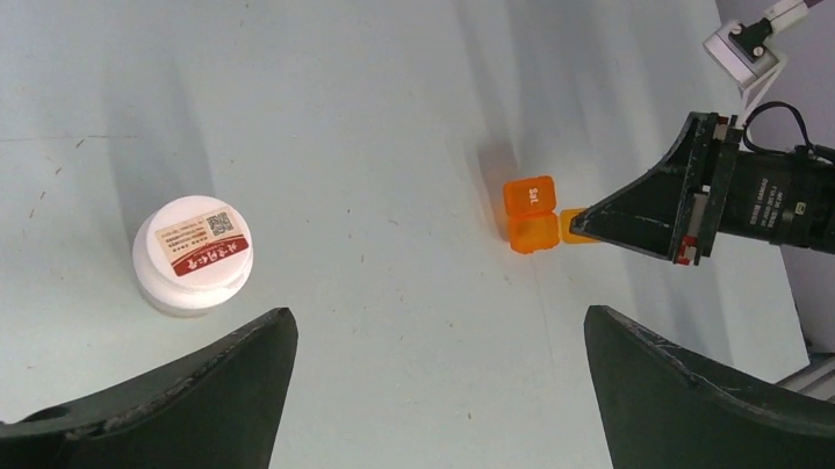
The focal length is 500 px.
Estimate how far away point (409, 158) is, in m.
0.386
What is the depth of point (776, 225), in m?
0.311
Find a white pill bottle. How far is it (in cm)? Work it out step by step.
Pixel: (193, 243)
Endpoints: (161, 209), (224, 302)
Size in the image = √((224 − 161)² + (302 − 209)²) = 112 px
Actual size ≈ 4.9 cm
Depth = focal length × actual size / size in the image = 500 × 4.9 / 112 = 21.9 cm
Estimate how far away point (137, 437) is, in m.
0.073
